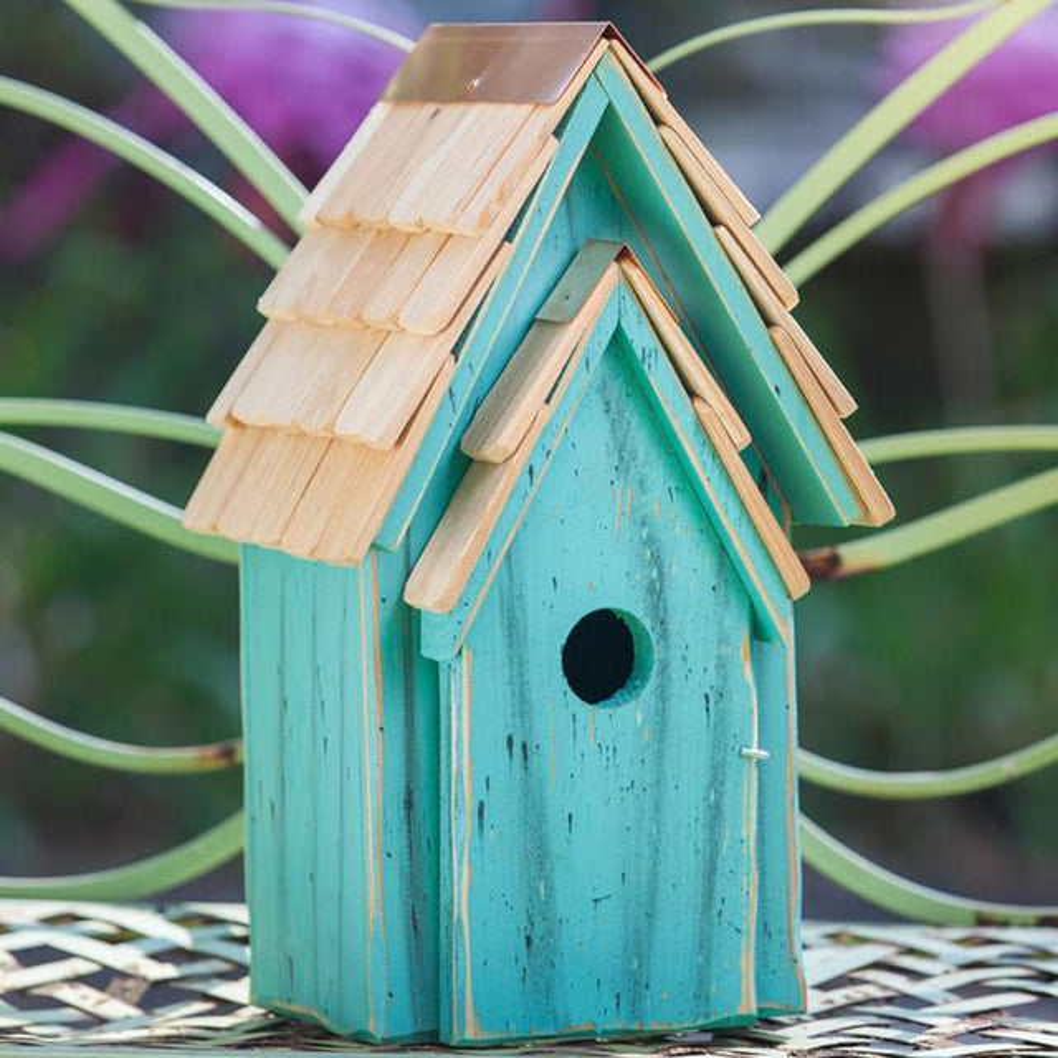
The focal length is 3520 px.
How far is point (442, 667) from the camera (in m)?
1.084
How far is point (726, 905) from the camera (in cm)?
112.8
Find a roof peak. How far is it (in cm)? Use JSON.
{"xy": [501, 61], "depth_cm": 111.9}
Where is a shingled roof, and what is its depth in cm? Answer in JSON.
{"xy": [433, 281], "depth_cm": 107.7}
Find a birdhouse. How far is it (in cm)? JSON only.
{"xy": [526, 561], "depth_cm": 109.1}
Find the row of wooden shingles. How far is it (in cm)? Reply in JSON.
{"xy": [766, 295], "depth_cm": 111.2}
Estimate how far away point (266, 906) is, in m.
1.164
